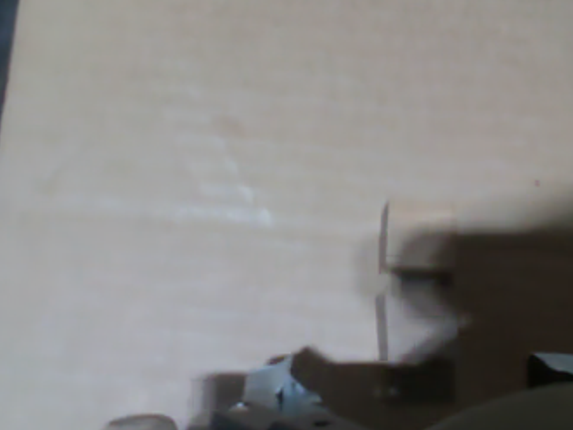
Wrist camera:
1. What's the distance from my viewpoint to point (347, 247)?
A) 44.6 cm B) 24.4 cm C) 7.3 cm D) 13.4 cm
B) 24.4 cm
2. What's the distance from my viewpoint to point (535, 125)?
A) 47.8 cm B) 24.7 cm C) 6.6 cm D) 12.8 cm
B) 24.7 cm
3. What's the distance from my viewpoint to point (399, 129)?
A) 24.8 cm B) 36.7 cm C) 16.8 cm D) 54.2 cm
A) 24.8 cm
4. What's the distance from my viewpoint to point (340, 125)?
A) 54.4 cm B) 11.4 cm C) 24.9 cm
C) 24.9 cm
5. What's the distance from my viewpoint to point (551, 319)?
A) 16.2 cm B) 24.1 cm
B) 24.1 cm
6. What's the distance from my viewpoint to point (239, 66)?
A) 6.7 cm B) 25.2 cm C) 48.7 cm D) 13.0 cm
B) 25.2 cm
